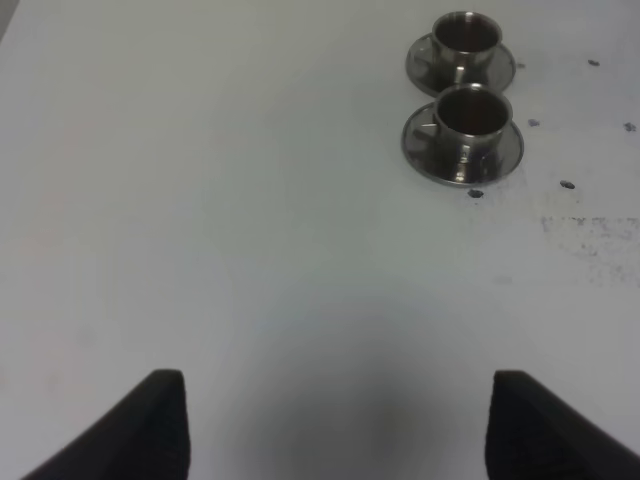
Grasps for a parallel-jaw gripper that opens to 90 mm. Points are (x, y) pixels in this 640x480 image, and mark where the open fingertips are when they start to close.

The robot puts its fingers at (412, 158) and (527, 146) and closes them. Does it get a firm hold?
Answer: Yes

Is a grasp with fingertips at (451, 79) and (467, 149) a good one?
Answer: No

